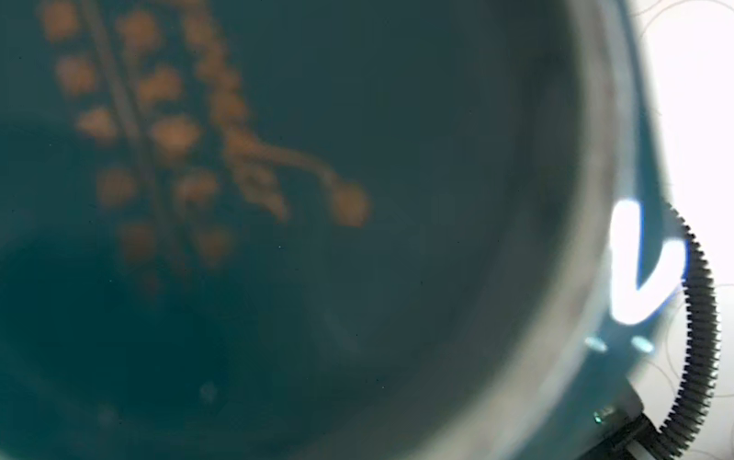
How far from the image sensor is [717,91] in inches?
24.99

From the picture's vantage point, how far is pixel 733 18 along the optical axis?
0.625 metres

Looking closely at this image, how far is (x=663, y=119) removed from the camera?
0.634 m

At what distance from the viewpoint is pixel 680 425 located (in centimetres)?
24.5
